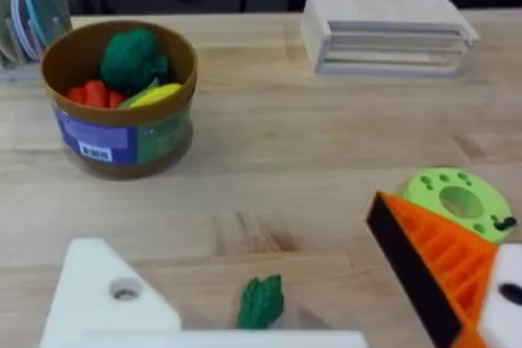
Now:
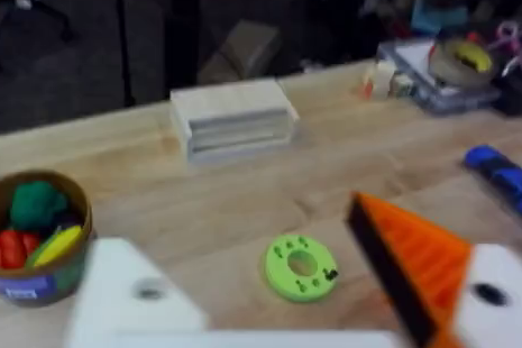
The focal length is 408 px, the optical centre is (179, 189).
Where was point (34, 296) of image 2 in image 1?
[109, 159]
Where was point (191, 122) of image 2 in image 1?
[331, 23]
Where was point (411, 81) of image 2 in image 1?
out of view
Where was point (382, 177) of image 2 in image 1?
out of view
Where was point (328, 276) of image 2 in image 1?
[499, 225]
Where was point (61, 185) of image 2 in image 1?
[166, 41]
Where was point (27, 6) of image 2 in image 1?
out of view
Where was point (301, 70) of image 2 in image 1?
hidden
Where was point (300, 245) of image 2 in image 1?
[459, 181]
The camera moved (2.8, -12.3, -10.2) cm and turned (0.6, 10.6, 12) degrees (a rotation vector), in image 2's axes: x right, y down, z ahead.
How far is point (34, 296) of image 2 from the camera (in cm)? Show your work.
Same point in image 1: (109, 159)
Lens distortion: small
With the camera's turn undone = (109, 159) rotated by (-0.6, -10.6, -12) degrees = (24, 186)
Parallax in y = 186 - 296 = -110 px
Pixels from centre = 186 - 189 = -3 px
Depth = (focal length * move down - pixels from centre * move ahead) / parallax = (408 * (-12.3) - (-3) * (-10.2)) / (-110) = (-5018.4 - 30.6) / (-110) = -5049 / (-110) = 45.9 cm
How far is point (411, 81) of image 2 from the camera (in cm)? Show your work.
Same point in image 1: out of view, so can't triangulate
Depth ~ 74.7 cm
